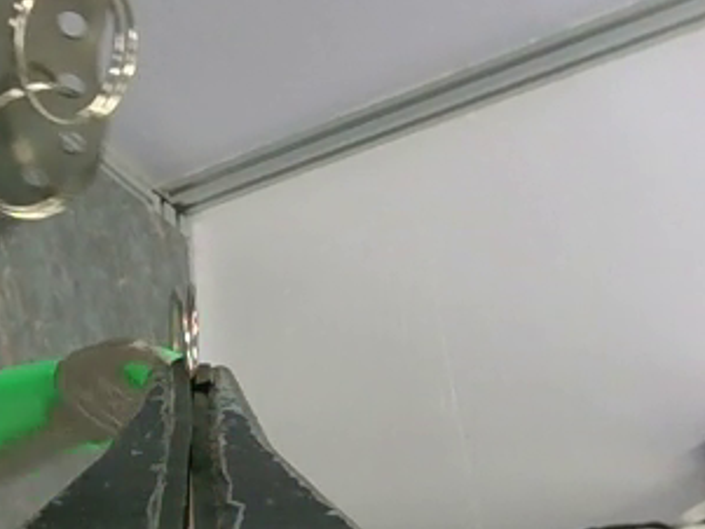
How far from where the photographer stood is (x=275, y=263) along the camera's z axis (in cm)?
102.3

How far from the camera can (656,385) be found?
32.92 inches

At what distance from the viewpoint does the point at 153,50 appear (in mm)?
903

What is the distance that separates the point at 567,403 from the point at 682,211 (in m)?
0.19

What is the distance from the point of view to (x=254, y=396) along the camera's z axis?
96.6 cm

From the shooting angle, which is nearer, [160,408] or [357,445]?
[160,408]

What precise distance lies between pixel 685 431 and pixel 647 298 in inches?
4.51

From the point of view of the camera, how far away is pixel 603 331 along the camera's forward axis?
2.853 ft

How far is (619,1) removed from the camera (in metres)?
0.94

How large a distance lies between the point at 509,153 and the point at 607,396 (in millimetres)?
252

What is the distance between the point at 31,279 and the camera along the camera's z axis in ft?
2.51

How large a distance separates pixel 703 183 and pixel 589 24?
0.18 m

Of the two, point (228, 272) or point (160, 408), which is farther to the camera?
point (228, 272)

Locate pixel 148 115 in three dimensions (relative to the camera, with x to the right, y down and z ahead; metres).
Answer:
(-0.203, -0.147, 0.983)

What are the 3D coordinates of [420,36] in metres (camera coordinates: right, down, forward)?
(0.058, -0.207, 0.940)

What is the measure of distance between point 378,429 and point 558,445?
0.15 metres

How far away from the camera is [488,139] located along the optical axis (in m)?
0.99

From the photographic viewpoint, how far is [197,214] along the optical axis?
3.575ft

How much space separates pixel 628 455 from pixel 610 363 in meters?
0.08

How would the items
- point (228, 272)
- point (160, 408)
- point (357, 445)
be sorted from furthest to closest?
point (228, 272) > point (357, 445) > point (160, 408)

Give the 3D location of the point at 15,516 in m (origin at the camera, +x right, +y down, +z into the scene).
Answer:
(-0.231, 0.172, 0.665)

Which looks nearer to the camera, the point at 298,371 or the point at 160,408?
the point at 160,408

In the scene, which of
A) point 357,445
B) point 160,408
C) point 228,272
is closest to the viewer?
point 160,408
